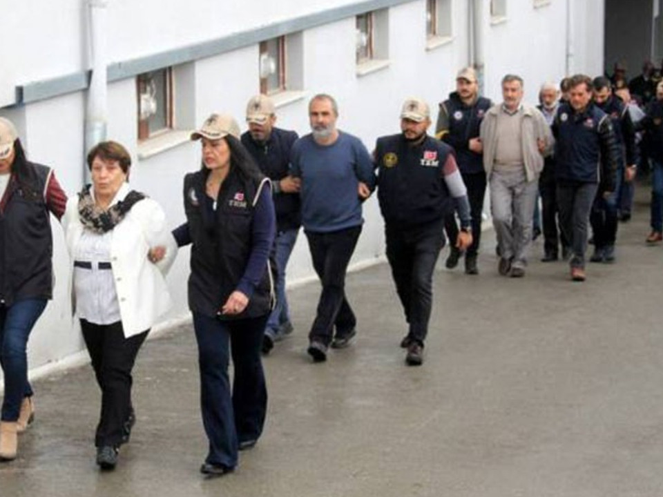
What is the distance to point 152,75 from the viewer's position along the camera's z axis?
1459 centimetres

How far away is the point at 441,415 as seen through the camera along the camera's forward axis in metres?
11.2

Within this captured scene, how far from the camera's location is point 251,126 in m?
12.8

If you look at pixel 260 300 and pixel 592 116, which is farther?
pixel 592 116

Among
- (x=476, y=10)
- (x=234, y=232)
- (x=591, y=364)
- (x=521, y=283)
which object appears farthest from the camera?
(x=476, y=10)

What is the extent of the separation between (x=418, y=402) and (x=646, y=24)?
23.5m

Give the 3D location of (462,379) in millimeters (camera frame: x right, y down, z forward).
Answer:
(794, 798, 12285)

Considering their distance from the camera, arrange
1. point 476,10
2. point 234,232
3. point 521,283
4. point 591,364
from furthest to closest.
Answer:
point 476,10 → point 521,283 → point 591,364 → point 234,232

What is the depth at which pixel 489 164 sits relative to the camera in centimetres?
1663

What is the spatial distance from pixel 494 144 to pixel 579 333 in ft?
9.24

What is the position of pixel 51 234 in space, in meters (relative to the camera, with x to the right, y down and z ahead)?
(-1.42, -0.07, 10.27)

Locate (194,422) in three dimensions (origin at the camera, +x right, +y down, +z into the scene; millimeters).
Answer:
(-743, 945, 10989)

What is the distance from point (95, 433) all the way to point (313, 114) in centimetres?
290

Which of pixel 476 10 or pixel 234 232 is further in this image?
pixel 476 10

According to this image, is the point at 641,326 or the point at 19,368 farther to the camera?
the point at 641,326

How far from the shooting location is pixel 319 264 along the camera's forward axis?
1277 centimetres

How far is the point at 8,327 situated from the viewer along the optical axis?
9938mm

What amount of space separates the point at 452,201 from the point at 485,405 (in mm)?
1739

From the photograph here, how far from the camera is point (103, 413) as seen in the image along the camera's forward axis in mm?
9842

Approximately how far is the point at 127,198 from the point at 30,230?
56cm

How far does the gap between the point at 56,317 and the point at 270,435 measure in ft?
7.97

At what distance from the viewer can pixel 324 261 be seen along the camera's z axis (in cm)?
1268

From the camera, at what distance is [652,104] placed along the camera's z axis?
19.6m
